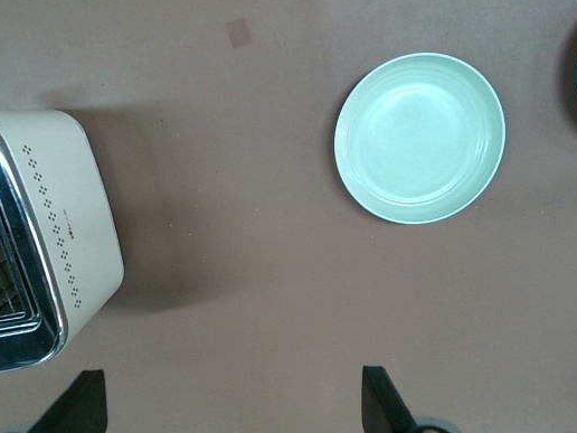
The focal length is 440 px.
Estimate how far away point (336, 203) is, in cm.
55.1
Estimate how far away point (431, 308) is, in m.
0.580
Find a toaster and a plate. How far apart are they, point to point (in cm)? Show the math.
Toaster: pixel (12, 178), depth ≈ 37.6 cm
Plate: pixel (421, 135), depth ≈ 52.1 cm
Difference in the image plane ≈ 41.4 cm
Depth difference = 52.1 - 37.6 = 14.5 cm
Distance = sqrt(difference in the image plane^2 + depth difference^2) = sqrt(41.4^2 + 14.5^2) = 43.9 cm
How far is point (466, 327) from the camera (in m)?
0.584
